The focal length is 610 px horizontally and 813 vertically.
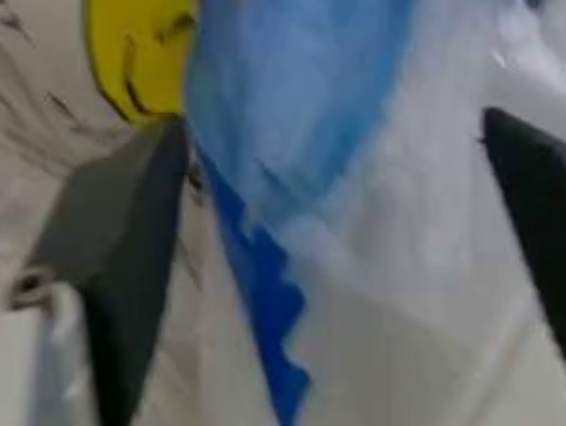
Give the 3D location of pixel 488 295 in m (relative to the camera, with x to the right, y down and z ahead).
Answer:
(0.079, 0.024, 0.239)

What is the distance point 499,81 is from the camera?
231 mm

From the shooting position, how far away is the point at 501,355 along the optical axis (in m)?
0.239

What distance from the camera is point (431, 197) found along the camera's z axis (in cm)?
23.8

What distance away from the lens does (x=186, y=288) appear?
0.954ft

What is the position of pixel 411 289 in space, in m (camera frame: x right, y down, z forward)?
(0.051, 0.023, 0.248)

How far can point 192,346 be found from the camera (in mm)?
295

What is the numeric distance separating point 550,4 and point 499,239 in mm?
68

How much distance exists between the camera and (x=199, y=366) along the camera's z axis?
294 millimetres

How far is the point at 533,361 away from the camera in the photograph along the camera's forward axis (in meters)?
0.234

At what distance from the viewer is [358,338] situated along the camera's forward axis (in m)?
0.258

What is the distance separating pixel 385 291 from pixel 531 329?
0.183 feet

